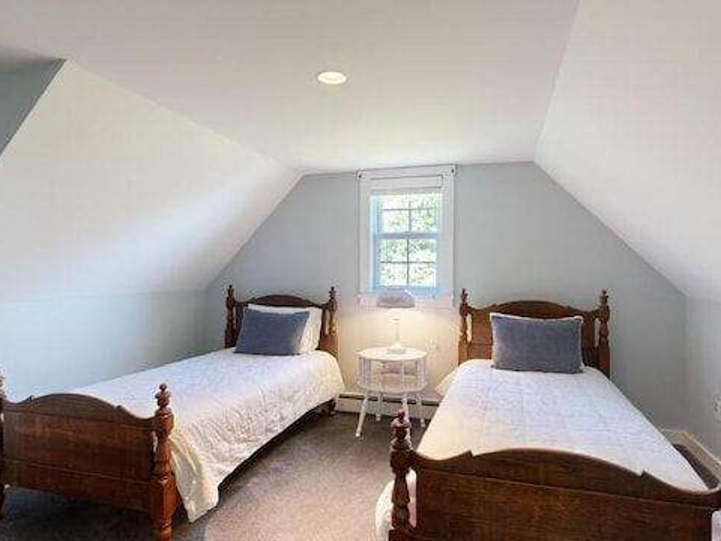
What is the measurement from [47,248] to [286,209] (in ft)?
6.72

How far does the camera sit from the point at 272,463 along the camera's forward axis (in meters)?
3.12

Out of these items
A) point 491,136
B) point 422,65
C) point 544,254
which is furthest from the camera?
point 544,254

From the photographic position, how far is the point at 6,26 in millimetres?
1758

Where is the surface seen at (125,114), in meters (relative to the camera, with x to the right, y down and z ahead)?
(-1.23, -0.82, 2.46)

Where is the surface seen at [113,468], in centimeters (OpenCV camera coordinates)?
(-116, 93, 221)

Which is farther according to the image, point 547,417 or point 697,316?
point 697,316

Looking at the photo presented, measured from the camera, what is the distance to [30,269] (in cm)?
285

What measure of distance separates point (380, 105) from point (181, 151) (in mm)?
1311

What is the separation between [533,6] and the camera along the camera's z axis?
5.18 ft

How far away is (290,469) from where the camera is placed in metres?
3.03

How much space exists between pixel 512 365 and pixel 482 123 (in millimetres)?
1681

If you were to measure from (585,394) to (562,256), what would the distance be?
136 centimetres

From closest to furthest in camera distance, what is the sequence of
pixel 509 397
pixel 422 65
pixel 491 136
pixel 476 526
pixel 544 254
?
pixel 476 526 < pixel 422 65 < pixel 509 397 < pixel 491 136 < pixel 544 254

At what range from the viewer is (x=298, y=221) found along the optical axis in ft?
14.5

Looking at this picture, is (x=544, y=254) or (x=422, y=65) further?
(x=544, y=254)

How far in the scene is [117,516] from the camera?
2.47 metres

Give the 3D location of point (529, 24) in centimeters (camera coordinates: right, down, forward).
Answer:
(63, -91, 169)

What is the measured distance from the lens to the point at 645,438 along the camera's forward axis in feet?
6.41

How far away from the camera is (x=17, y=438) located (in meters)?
2.37

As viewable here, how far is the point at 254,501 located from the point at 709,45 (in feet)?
9.28

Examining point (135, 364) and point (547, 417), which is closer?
point (547, 417)

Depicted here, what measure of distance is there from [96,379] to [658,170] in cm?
387
